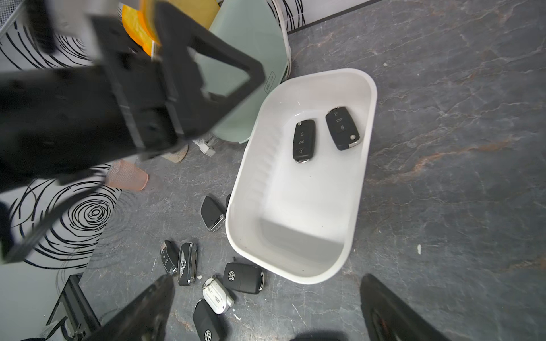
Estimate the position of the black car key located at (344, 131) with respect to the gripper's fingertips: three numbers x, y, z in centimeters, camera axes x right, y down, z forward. 10.7, -10.0, 17.2
